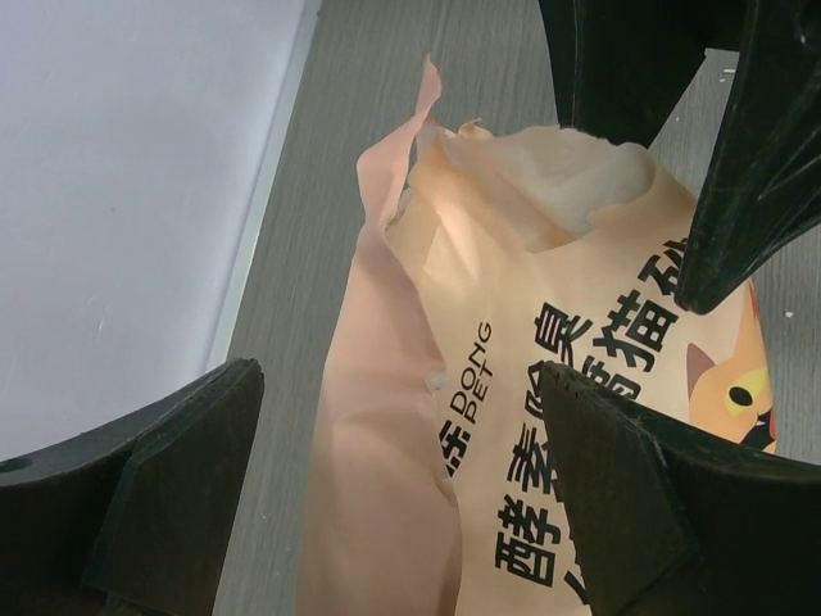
Q1. hmm, the bag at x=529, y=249... left of my hand or right?
A1. right

